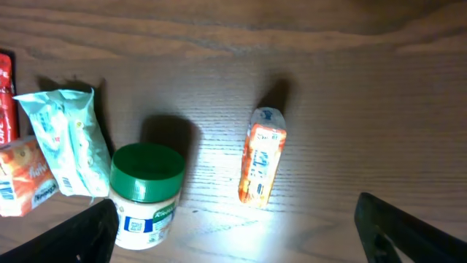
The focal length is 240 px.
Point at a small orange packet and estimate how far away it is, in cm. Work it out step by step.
Pixel: (28, 183)
Edges: (29, 136), (29, 210)
Size in pixels = 210 - 136 = 74 px
True size ≈ 7.9 cm
Distance from the camera = focal length · true size / size in pixels = 240 · 7.9 / 74 = 25.6 cm
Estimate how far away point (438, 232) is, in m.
0.06
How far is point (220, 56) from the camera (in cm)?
21.5
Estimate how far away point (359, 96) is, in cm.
21.0
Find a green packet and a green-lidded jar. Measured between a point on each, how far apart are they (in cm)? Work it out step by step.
Green packet: at (59, 109), depth ≈ 23.2 cm
Green-lidded jar: at (148, 165), depth ≈ 21.2 cm
Offset across the image ≈ 10.9 cm
Depth offset = 23.2 - 21.2 = 2.0 cm
Total distance = √(offset across the image² + depth offset²) = √(10.9² + 2.0²) = 11.1 cm
